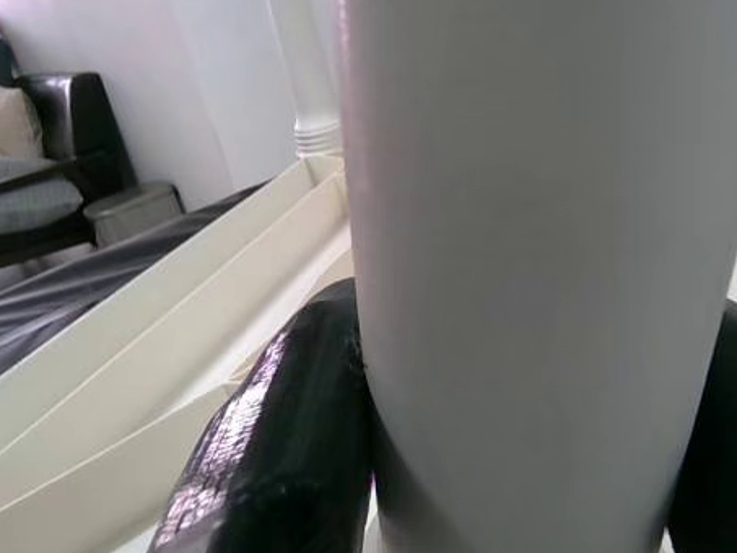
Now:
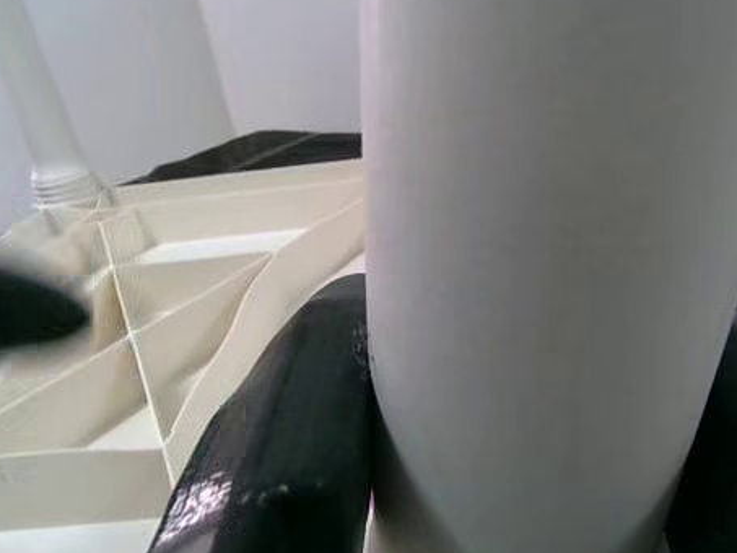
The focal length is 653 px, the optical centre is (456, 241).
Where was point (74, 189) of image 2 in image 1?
[333, 138]
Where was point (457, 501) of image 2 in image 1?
moved
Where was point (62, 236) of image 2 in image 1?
[319, 185]
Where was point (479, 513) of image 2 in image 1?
moved
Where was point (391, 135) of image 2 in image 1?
moved
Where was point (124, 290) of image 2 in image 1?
hidden
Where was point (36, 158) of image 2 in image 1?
[300, 107]
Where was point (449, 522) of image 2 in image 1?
moved
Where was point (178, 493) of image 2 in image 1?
on the gripper
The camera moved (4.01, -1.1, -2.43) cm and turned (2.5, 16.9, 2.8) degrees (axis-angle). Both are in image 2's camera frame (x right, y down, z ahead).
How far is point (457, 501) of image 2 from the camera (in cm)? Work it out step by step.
Same point in image 1: it moved, so can't triangulate
Depth: about 6.1 cm
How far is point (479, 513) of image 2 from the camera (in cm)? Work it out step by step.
Same point in image 1: it moved, so can't triangulate
Depth: about 6.0 cm
